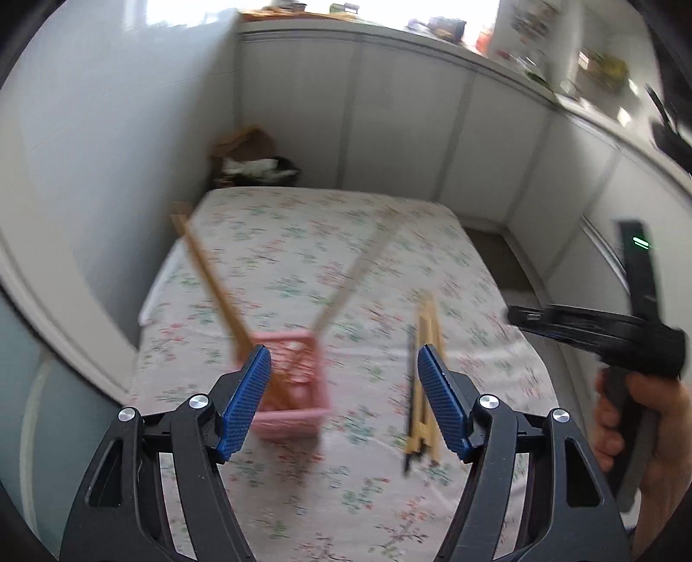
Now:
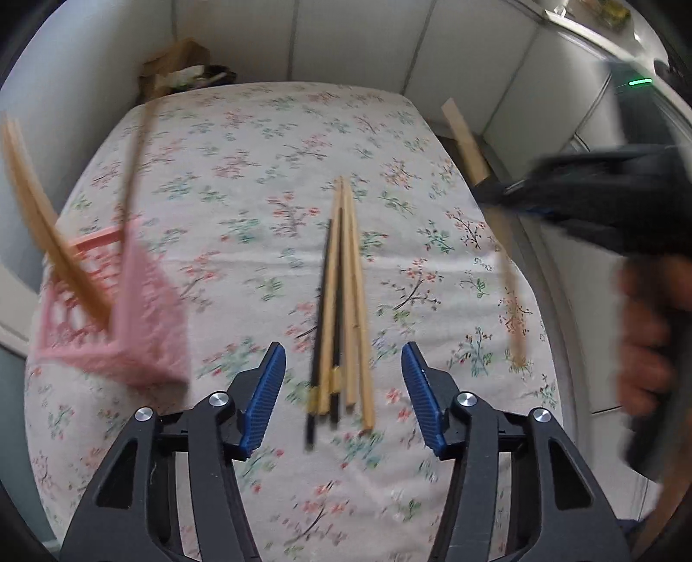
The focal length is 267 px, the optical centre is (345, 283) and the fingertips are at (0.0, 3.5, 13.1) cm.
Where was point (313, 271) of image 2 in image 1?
[402, 363]
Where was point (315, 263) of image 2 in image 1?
[403, 357]
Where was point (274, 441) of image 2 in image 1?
[382, 472]
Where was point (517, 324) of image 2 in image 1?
[533, 390]
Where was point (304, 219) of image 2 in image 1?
[393, 325]
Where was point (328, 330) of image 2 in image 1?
[417, 401]
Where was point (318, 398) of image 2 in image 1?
[412, 444]
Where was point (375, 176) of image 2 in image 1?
[436, 290]
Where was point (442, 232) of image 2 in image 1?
[483, 331]
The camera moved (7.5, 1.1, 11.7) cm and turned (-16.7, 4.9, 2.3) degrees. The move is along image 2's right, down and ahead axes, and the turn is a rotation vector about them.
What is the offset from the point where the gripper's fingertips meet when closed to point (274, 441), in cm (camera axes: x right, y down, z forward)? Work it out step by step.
In image 1: (382, 472)
Lens distortion: too large to triangulate
Depth ≈ 16.2 cm
Right of the camera ≈ -5.1 cm
Down from the camera ≈ 11.3 cm
Offset = (right, down, depth) − fingertips = (-5.1, 11.3, 16.2) − (0.0, 3.5, 13.1) = (-5.1, 7.8, 3.1) cm
Between the fingers? no
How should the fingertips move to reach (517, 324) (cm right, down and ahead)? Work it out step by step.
In image 1: (533, 390)
Lens distortion: too large to triangulate
Depth ≈ 23.7 cm
Right of the camera ≈ 18.1 cm
Down from the camera ≈ 4.4 cm
Offset = (right, down, depth) − fingertips = (18.1, 4.4, 23.7) − (0.0, 3.5, 13.1) = (18.1, 0.9, 10.6) cm
Between the fingers? no
